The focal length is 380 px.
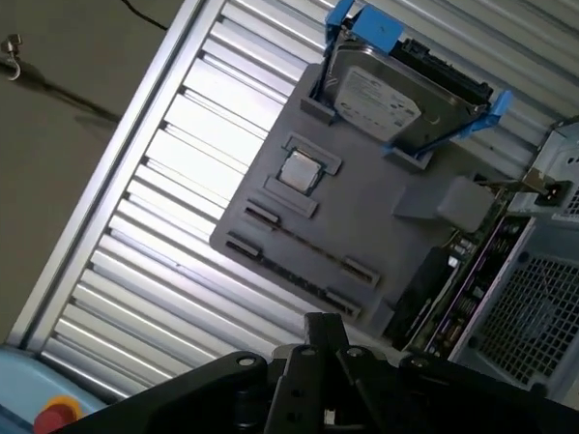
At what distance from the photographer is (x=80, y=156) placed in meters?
1.171

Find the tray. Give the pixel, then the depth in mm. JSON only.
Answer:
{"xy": [373, 220], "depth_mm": 371}

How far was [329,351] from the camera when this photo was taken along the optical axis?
12.8cm

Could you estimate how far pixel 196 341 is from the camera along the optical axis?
38.5 cm

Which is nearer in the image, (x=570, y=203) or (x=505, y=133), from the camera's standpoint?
(x=570, y=203)

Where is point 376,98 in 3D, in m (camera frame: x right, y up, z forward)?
(0.063, 0.086, 0.276)

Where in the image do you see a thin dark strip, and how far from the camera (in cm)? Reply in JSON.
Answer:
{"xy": [310, 245], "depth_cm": 37.1}

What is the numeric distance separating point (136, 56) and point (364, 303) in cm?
111.1

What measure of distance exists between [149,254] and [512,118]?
1.271 feet

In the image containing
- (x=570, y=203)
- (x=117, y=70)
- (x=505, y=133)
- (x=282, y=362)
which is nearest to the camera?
(x=282, y=362)

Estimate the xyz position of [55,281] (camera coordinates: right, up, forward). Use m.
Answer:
(-0.236, -0.066, 0.385)

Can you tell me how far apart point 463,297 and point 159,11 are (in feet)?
3.816

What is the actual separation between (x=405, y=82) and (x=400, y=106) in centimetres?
3.5

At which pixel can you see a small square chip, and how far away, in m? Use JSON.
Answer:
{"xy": [301, 171], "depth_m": 0.362}

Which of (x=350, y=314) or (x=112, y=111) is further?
(x=112, y=111)

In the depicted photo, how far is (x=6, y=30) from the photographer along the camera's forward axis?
114.9cm

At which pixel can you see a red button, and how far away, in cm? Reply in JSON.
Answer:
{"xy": [58, 413], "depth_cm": 33.6}

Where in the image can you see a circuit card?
[459, 277]

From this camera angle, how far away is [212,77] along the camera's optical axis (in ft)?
1.232

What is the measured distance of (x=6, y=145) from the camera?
3.836 ft

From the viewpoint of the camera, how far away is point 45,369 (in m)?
0.357

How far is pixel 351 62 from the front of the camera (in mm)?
247
